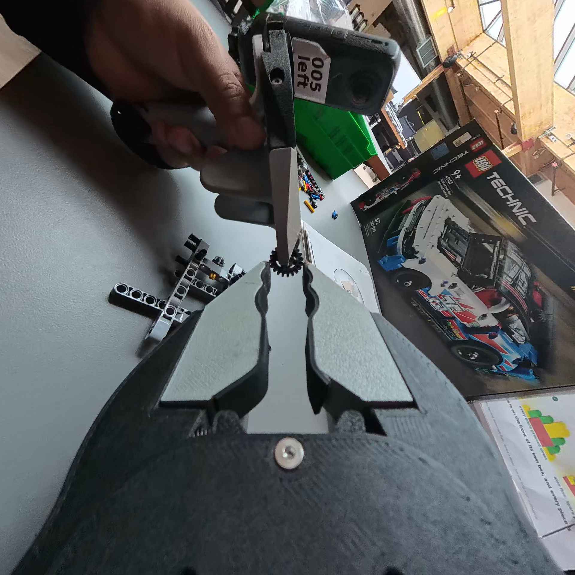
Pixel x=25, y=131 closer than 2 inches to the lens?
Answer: no
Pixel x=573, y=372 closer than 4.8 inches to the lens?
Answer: no
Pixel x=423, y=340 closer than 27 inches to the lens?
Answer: yes
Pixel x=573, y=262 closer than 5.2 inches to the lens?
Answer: no
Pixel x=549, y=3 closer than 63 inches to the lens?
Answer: no
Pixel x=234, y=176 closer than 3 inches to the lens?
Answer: no
